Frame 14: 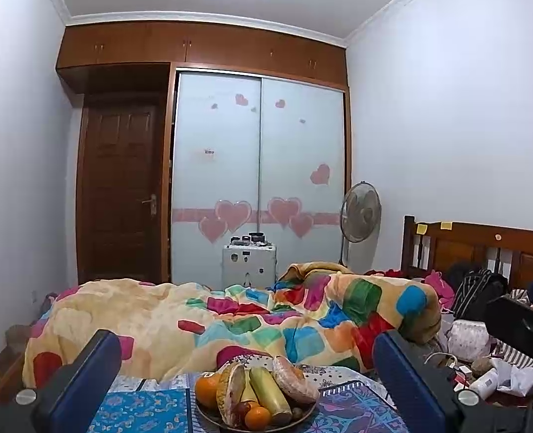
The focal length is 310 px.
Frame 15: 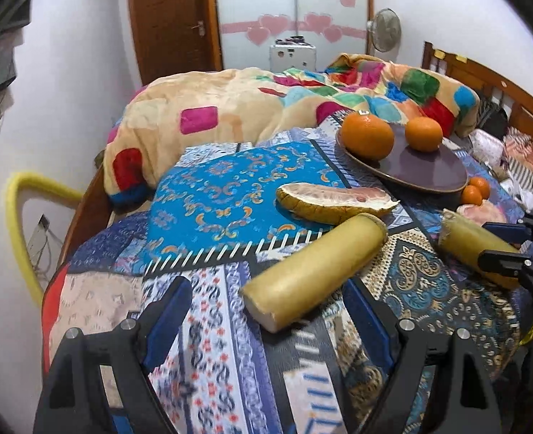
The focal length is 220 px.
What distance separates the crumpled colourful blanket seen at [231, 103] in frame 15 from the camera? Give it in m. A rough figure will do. 0.5m
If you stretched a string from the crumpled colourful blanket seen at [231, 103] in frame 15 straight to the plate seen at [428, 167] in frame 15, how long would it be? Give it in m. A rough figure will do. 0.4m
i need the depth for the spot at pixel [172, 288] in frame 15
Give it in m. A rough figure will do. 0.1m
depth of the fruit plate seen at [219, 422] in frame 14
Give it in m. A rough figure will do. 0.4m
